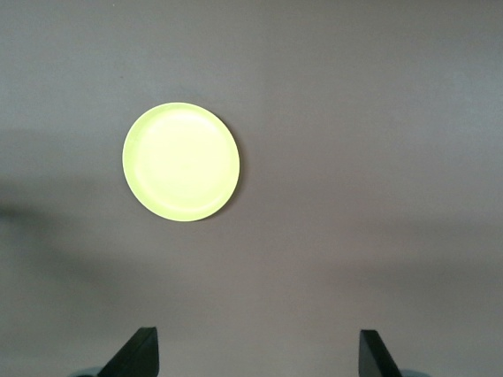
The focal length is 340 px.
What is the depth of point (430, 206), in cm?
55.5
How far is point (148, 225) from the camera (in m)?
0.572
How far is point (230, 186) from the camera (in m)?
0.544
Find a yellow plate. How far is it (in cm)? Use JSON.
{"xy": [179, 155], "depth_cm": 54.5}
